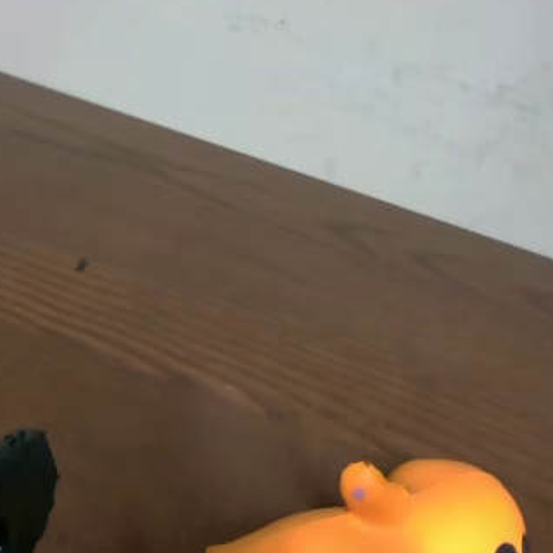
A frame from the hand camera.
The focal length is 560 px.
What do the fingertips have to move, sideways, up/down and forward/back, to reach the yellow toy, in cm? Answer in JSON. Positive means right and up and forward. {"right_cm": 4.8, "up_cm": -10.8, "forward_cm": 7.6}
